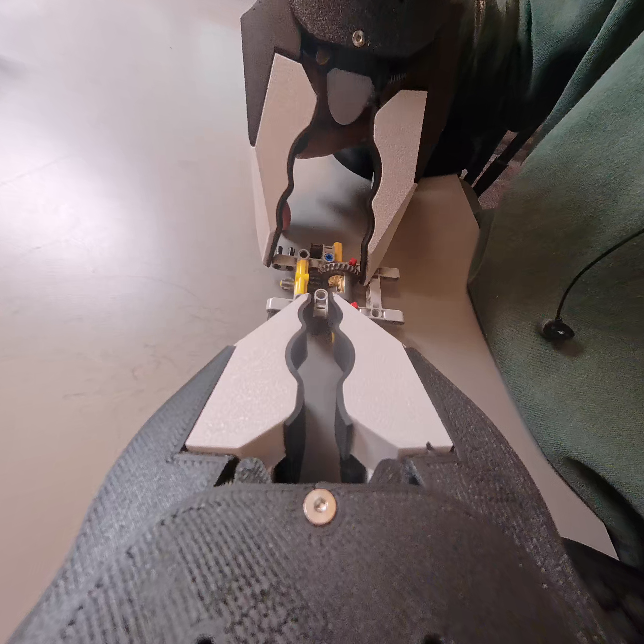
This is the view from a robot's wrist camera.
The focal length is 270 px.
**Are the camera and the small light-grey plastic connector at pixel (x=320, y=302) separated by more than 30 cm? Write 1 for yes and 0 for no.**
0

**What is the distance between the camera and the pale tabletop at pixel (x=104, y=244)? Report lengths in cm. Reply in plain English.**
The pale tabletop at pixel (x=104, y=244) lies at roughly 16.6 cm from the camera.

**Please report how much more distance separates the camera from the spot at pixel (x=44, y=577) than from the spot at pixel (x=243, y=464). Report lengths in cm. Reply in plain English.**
Relative to the spot at pixel (x=243, y=464), the spot at pixel (x=44, y=577) is further back by 4.1 cm.

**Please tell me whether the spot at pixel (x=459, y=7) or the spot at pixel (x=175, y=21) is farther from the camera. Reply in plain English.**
Checking the spot at pixel (x=459, y=7) against the spot at pixel (x=175, y=21), the farther from the camera turns out to be the spot at pixel (x=175, y=21).

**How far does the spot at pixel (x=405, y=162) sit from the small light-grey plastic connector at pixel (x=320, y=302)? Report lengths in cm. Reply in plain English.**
Going straight from the small light-grey plastic connector at pixel (x=320, y=302) to the spot at pixel (x=405, y=162) covers 8.8 cm.

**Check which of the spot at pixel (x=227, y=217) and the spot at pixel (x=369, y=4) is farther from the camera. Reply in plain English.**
Of the spot at pixel (x=227, y=217) and the spot at pixel (x=369, y=4), the one farther from the camera is the spot at pixel (x=227, y=217).

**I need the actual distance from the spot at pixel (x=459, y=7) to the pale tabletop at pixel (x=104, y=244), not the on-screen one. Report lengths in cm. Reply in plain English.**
Measured point to point, the spot at pixel (x=459, y=7) and the pale tabletop at pixel (x=104, y=244) are 22.2 cm apart.

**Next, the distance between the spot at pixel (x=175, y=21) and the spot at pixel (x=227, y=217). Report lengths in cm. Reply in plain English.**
A straight line from the spot at pixel (x=175, y=21) to the spot at pixel (x=227, y=217) would be 29.2 cm long.

